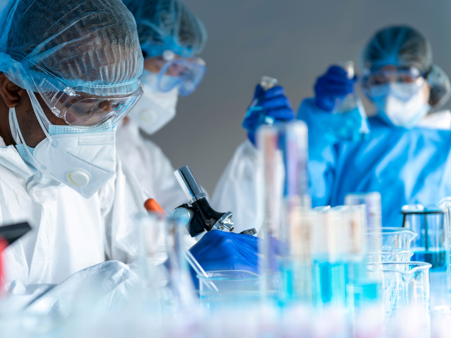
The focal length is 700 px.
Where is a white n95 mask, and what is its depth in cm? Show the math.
Position in the image: (71, 151)
Edge pixels: (10, 124), (114, 172)
Size in the image = sqrt((114 - 10)**2 + (172 - 124)**2) = 115 px
Real size ~ 14.0 cm
Depth = focal length * real size / size in the image = 700 * 14.0 / 115 = 85.2 cm
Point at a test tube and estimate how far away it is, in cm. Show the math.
Position in the image: (283, 195)
Edge pixels: (281, 294), (286, 124)
Size in the image = sqrt((286 - 281)**2 + (294 - 124)**2) = 170 px
Real size ~ 13.0 cm
Depth = focal length * real size / size in the image = 700 * 13.0 / 170 = 53.5 cm
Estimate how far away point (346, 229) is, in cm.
56.6
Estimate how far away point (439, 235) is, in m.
0.88
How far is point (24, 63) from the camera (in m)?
0.82
